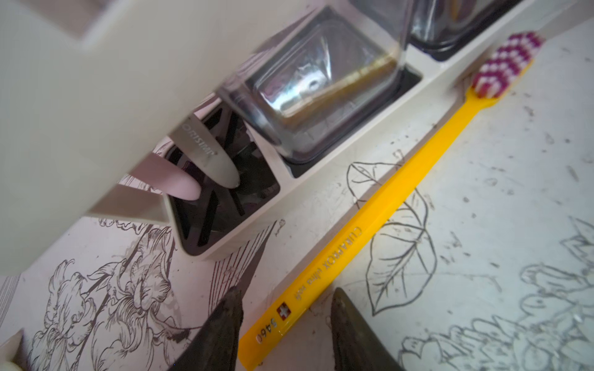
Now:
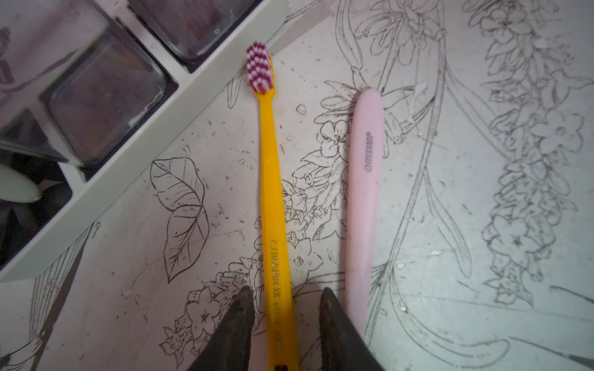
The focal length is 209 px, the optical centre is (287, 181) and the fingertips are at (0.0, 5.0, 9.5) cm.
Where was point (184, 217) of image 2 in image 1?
[396, 238]
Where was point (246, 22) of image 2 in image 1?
[526, 3]
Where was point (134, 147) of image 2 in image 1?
[349, 148]
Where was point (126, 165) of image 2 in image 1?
[333, 165]
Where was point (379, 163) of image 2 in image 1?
out of view
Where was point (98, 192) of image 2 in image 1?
[300, 190]
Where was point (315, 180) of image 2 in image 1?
out of view
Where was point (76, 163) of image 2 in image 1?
[284, 153]
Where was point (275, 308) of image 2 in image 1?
out of view
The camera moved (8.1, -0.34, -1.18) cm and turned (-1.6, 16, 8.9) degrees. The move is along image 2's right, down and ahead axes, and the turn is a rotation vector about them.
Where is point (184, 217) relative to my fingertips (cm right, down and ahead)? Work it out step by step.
Match in image 1: (396, 238)
Lens distortion: small
With the camera's turn undone = (396, 238) rotated by (1.6, -16, -8.9) degrees = (336, 215)
Disparity in x = 336 − 184 = 152 px
Pixels from centre = 336 − 287 = 49 px
Depth = (focal length × move right − pixels from centre × move ahead) / disparity = (209 × 8.1 − 49 × (-1.18)) / 152 = (1692.9 − (-57.82)) / 152 = 1750.72 / 152 = 11.5 cm
Right of the camera ≈ -5.7 cm
Down from the camera ≈ 1.8 cm
From the fingertips = (right, down, depth) − fingertips = (-5.7, 1.8, 11.5) − (0.0, 5.0, 9.5) = (-5.7, -3.2, 2.0) cm
Between the fingers? no
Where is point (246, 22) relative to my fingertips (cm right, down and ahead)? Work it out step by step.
Match in image 1: (526, 3)
Lens distortion: small
With the camera's turn undone = (526, 3) rotated by (1.6, -16, -8.9) degrees = (403, 7)
Disparity in x = 403 − 246 = 157 px
Pixels from centre = 403 − 287 = 116 px
Depth = (focal length × move right − pixels from centre × move ahead) / disparity = (209 × 8.1 − 116 × (-1.18)) / 157 = (1692.9 − (-136.88)) / 157 = 1829.78 / 157 = 11.7 cm
Right of the camera ≈ -2.3 cm
Down from the camera ≈ -8.4 cm
From the fingertips = (right, down, depth) − fingertips = (-2.3, -8.4, 11.7) − (0.0, 5.0, 9.5) = (-2.3, -13.4, 2.2) cm
Between the fingers? no
